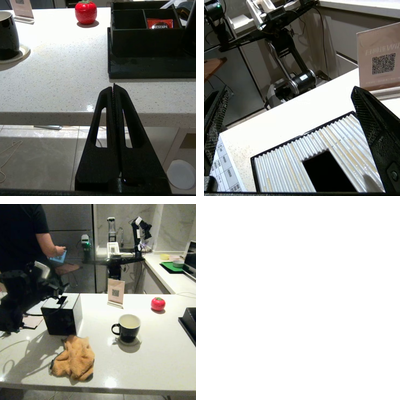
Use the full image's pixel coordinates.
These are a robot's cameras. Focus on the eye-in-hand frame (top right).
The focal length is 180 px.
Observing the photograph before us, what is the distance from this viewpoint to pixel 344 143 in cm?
18.2

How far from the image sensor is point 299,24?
1.624 m

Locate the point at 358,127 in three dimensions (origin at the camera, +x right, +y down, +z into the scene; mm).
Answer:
(58, 31, 195)

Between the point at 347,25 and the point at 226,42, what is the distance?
31.33 inches

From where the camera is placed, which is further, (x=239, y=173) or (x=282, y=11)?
(x=282, y=11)

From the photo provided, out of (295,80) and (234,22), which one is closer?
(295,80)

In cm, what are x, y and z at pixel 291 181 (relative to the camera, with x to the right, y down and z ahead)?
(-1.0, 7.9, 16.4)

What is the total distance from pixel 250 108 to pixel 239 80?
12.94 inches

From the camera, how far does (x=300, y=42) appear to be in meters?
1.724

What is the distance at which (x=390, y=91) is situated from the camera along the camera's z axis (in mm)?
432

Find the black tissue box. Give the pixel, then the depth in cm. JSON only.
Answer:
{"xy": [288, 165], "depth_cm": 17.9}

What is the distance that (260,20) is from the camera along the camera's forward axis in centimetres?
118.4

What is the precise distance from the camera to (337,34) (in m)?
1.332

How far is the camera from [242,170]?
348mm

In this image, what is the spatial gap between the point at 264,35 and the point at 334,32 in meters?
0.526

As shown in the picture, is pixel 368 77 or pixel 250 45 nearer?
pixel 368 77

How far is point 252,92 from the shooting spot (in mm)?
1757

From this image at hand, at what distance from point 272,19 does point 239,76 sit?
2.442 ft
